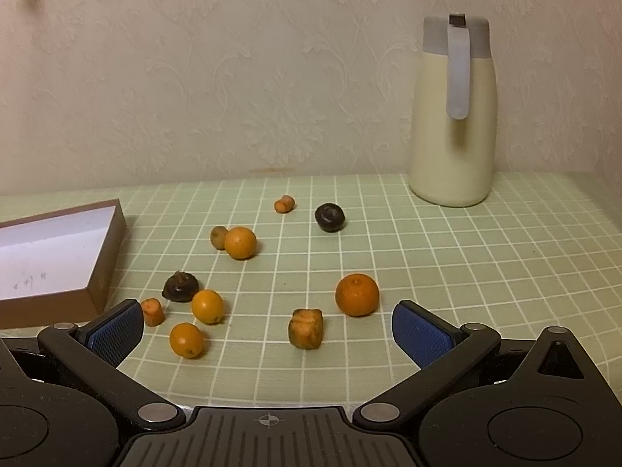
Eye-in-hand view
Input: Would the claim that the big mandarin located at x=358, y=292 is smaller than the cream thermos jug be incorrect for the real objects?
Output: No
Input: If the big mandarin located at x=358, y=292 were laid flat and centered on top of the cream thermos jug, would it overhang the edges?
Output: No
Input: Moving sideways at a steady speed, the cream thermos jug would exit the picture slowest by heading which way, left or right?
Output: Left
Input: Suppose I mirror this picture across its vertical axis. Would the cream thermos jug then appear on the right or left?
Output: Left
Input: Scanning the photo from its right edge to its left, does the centre come before or after the box located at x=47, y=267?
Output: Before
